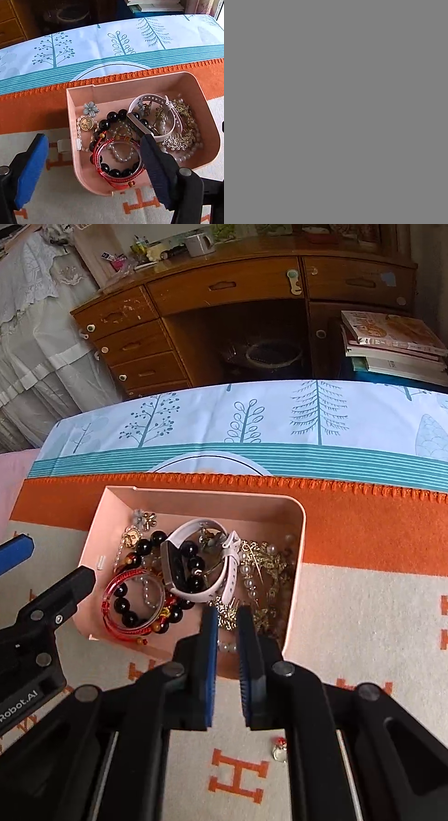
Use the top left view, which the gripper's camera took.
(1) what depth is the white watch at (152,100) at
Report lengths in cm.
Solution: 23.1 centimeters
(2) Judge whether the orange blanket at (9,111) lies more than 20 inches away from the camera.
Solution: no
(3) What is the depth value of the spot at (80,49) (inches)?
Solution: 12.0 inches
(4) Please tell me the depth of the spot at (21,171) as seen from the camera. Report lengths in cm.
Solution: 7.4 centimeters
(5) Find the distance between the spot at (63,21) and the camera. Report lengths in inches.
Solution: 39.2 inches
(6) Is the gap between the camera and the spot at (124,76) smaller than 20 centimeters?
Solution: no
